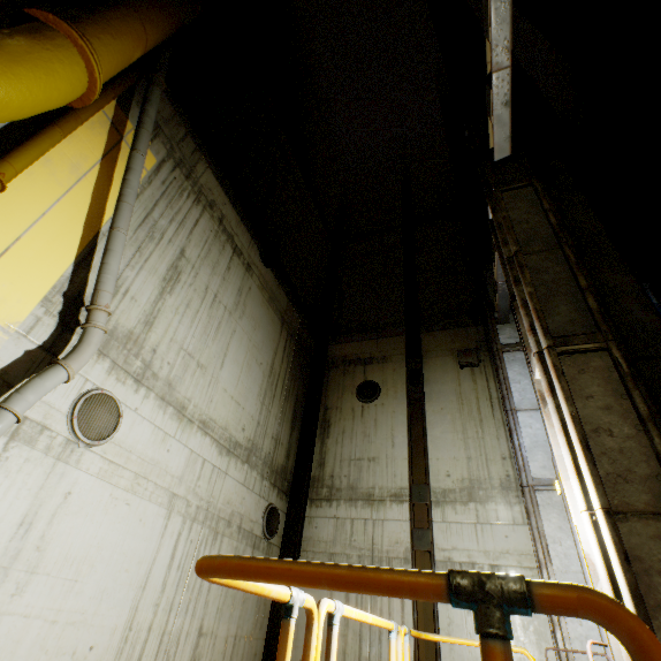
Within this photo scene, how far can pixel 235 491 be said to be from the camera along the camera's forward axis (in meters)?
8.14

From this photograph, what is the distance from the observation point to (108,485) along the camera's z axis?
5.34 meters

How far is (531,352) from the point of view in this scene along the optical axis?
422 cm

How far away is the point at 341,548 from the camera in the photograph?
930 cm

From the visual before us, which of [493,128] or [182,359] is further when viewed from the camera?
[182,359]

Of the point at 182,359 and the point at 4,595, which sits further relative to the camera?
the point at 182,359

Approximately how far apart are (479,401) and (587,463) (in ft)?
26.2

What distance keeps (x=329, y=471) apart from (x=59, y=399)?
7601 millimetres

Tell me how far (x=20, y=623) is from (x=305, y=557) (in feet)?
21.6

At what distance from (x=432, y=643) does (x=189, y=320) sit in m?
8.31

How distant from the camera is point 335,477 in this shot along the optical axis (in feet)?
34.6

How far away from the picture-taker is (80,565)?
15.7 ft

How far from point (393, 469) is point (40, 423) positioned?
8.20 metres

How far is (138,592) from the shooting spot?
5545 mm

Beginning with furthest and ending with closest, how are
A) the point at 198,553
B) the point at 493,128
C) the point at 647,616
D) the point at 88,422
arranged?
the point at 198,553 → the point at 493,128 → the point at 88,422 → the point at 647,616

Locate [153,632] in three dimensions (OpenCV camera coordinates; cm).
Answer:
(-279, 478, 569)

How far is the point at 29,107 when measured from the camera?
3.90 m

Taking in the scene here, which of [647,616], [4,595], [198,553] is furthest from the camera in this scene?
[198,553]

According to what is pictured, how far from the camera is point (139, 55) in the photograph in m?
5.48

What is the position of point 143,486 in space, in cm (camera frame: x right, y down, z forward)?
(-305, 255, 590)

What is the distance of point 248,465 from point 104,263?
565 centimetres

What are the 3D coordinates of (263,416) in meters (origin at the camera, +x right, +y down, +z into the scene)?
(-1.79, 2.29, 9.70)

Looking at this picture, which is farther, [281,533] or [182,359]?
[281,533]
